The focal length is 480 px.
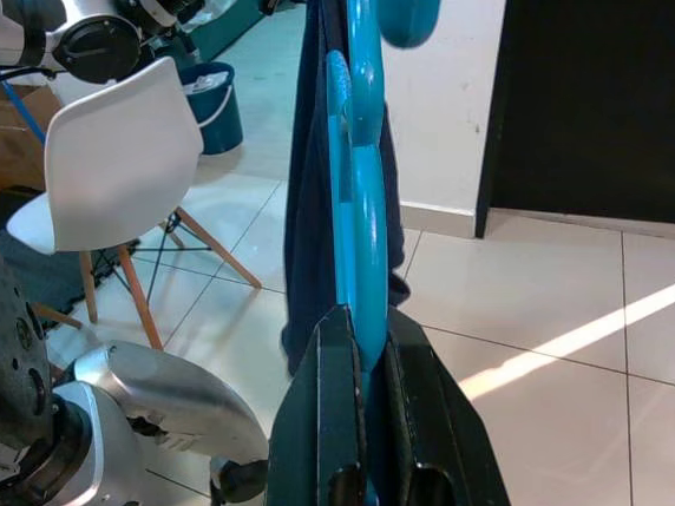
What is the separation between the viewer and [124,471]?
357 millimetres

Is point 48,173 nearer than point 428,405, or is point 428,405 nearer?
point 428,405

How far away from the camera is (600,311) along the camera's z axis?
1143mm

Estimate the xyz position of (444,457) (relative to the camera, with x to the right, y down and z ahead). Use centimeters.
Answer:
(1.5, 2.8, 6.6)

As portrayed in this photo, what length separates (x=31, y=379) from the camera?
27.9 centimetres

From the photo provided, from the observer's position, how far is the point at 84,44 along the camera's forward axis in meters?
0.367

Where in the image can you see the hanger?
(360,217)

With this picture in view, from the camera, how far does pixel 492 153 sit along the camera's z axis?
1.091 m

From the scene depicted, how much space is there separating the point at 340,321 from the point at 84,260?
128.3 cm

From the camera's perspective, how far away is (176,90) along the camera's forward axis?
903 millimetres

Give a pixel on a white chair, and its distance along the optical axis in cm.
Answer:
[137, 171], 89.8 cm

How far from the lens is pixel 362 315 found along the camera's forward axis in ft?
0.269

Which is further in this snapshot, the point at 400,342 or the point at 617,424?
the point at 617,424

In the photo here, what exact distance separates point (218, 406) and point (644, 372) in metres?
0.929

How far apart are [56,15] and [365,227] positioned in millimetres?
389

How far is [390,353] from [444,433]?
0.67 inches

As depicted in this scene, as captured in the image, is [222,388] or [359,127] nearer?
[359,127]

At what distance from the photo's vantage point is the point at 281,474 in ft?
0.217

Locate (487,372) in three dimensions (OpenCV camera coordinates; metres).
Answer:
(0.337, 0.266, 1.076)
